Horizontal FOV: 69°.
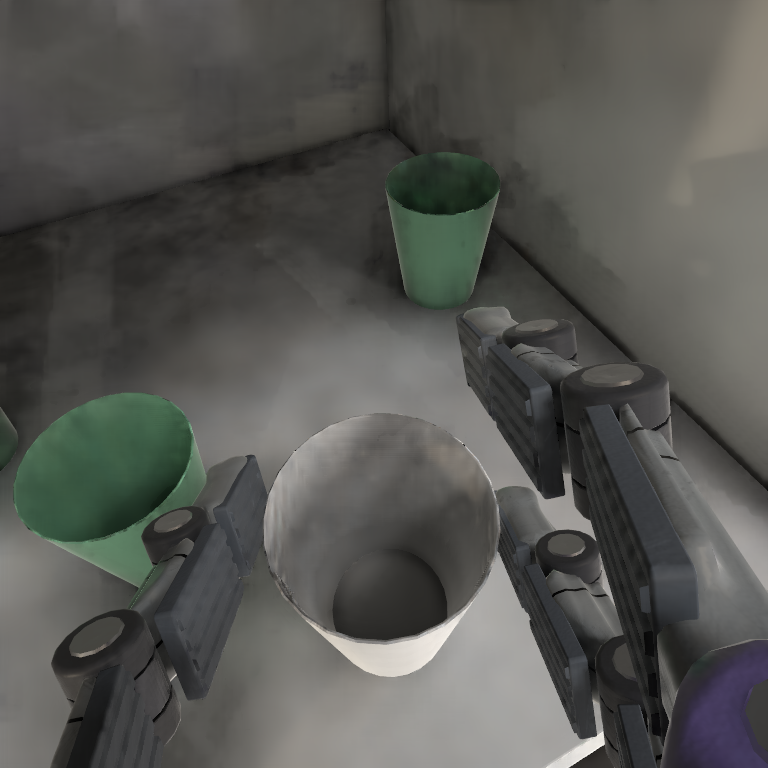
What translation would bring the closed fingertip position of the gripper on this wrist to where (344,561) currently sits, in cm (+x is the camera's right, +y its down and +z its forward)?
(-1.2, 4.1, 7.6)

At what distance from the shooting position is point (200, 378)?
13.77 inches

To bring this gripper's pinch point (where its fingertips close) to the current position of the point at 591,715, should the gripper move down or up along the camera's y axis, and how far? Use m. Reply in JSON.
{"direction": "down", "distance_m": 0.035}

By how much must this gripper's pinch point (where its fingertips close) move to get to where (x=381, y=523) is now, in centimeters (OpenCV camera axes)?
(0.2, 2.5, 7.2)

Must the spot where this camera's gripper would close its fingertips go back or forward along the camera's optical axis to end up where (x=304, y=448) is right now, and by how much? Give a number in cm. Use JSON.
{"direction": "forward", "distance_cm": 2.6}

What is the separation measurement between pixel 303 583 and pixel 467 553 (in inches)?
2.12

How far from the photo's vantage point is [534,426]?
90 millimetres

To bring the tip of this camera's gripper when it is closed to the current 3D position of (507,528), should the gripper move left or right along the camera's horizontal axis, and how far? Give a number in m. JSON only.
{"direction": "right", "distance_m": 0.036}

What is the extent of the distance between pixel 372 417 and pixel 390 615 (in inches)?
3.36

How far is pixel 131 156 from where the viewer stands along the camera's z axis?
460 millimetres

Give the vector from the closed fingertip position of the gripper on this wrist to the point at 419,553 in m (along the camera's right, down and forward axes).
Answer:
(0.018, 0.039, 0.080)

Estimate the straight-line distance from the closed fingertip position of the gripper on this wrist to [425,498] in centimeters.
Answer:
5.8

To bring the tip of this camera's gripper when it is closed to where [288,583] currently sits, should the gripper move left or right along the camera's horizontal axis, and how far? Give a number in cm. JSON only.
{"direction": "left", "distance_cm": 2.3}

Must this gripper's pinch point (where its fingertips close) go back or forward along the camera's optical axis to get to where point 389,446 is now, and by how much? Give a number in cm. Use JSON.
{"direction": "forward", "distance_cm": 4.1}

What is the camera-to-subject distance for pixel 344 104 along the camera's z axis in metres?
0.509

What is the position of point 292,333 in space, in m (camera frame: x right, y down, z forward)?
(-0.060, -0.033, 0.371)

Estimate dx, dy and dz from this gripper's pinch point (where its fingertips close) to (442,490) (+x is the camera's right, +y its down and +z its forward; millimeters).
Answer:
(23, 7, 44)

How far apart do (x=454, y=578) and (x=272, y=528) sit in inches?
3.02

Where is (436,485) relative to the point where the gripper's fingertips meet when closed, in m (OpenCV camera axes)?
(0.021, 0.006, 0.045)

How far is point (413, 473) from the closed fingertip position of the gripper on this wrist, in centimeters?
5.0
